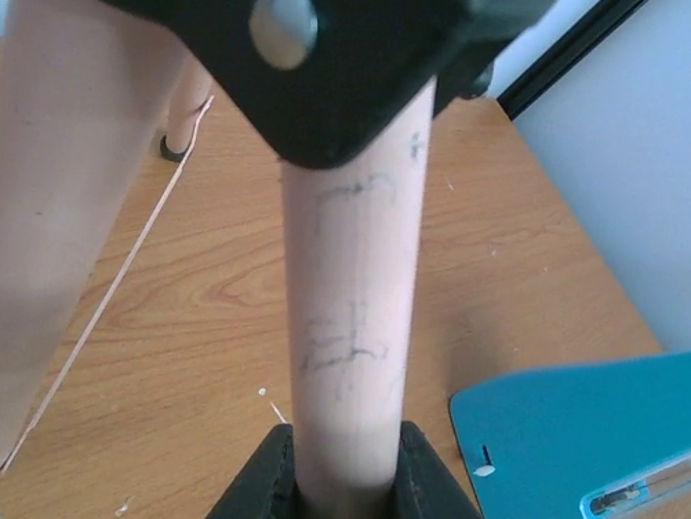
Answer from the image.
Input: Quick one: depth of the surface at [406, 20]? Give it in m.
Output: Approx. 0.038 m
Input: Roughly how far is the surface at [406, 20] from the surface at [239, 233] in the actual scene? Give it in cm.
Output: Approx. 31.8 cm
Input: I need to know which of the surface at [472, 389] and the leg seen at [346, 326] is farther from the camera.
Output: The surface at [472, 389]
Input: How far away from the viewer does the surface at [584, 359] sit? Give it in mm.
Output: Approx. 500 mm
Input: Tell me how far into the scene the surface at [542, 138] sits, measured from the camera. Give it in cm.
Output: Approx. 72.7 cm
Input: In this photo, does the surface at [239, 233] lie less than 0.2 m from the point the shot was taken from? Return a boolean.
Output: False
